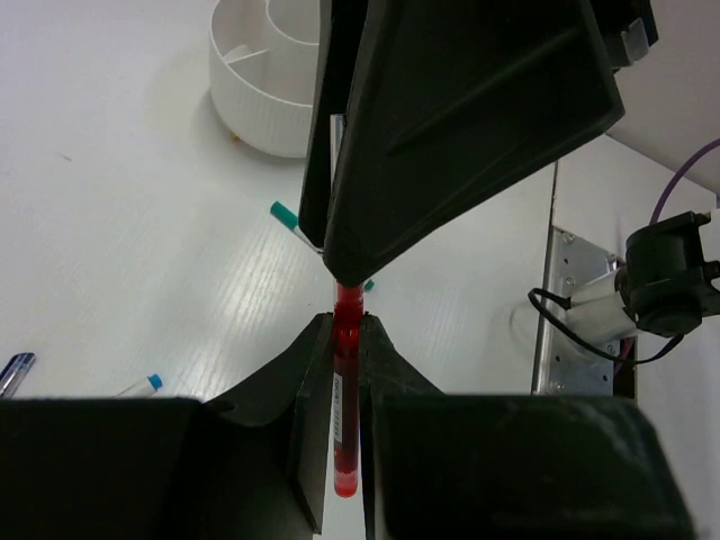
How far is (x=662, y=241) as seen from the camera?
0.362 metres

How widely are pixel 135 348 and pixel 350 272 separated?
29.4 cm

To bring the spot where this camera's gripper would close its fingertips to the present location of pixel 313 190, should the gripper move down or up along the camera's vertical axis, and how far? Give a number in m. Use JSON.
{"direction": "up", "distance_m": 0.044}

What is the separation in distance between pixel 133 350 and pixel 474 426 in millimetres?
363

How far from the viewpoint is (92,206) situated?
0.371 metres

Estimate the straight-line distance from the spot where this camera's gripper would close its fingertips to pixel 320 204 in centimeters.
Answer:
4.1

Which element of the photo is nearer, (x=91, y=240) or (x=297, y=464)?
(x=297, y=464)

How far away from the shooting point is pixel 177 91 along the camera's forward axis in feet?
1.437

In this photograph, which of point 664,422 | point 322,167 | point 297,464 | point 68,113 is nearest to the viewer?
point 297,464

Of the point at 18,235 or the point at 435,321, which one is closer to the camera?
the point at 18,235

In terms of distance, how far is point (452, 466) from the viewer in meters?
0.031

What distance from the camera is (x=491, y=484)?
0.030 meters

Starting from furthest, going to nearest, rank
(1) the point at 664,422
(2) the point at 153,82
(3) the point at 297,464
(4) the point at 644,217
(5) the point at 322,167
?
(4) the point at 644,217
(1) the point at 664,422
(2) the point at 153,82
(5) the point at 322,167
(3) the point at 297,464

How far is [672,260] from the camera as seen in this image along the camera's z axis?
350mm

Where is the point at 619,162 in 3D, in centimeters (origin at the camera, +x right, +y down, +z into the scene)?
(35.8, -15.1, 61.3)

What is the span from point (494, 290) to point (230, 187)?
290 millimetres

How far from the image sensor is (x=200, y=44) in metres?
0.469

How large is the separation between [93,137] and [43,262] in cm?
12.5

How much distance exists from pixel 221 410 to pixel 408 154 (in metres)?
0.069

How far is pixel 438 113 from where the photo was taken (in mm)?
101

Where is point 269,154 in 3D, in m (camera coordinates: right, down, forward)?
(-0.096, -0.117, 0.445)

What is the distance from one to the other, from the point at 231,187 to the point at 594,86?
0.368 m

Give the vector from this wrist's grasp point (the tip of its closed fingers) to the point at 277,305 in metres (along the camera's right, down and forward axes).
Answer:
(-0.070, 0.012, 0.241)

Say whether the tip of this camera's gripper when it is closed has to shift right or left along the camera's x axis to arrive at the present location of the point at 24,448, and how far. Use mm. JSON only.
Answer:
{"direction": "left", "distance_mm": 18}

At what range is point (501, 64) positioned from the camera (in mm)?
98

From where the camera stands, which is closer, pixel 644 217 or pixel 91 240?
pixel 91 240

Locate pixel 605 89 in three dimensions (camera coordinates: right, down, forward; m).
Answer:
(0.054, -0.041, 0.098)
